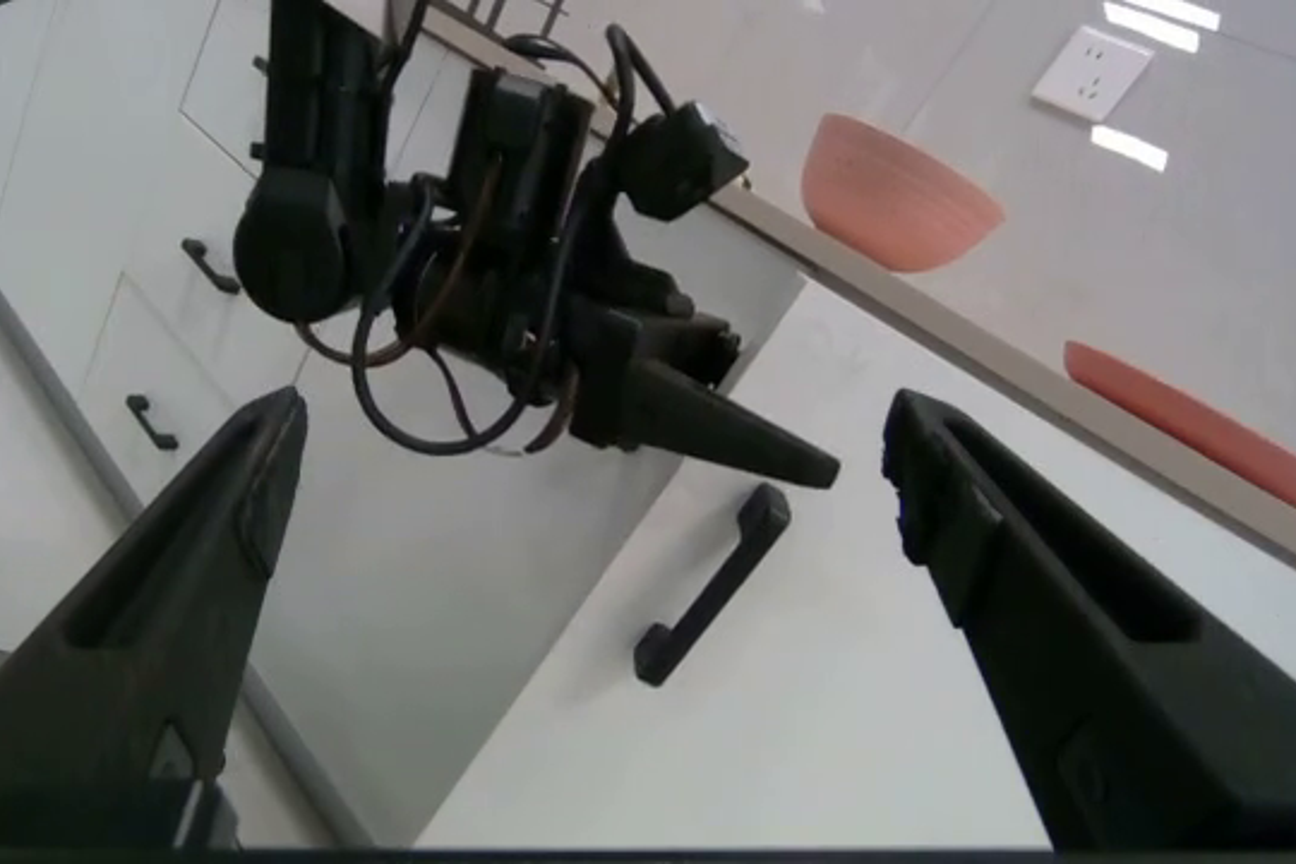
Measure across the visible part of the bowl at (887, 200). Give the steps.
Actual size ≈ 13.3 cm
Edge pixels: (809, 154), (971, 249)
Apparent size = √((971 − 809)² + (249 − 154)²) = 188 px
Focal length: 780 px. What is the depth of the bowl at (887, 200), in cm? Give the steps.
Depth = focal length × actual size ÷ apparent size = 780 × 13.3 ÷ 188 = 55.2 cm
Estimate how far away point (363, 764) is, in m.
0.789
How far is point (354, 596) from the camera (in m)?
0.791
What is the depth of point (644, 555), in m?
0.587
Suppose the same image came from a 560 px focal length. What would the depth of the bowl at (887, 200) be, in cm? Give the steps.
Depth = focal length × actual size ÷ apparent size = 560 × 13.3 ÷ 188 = 39.6 cm
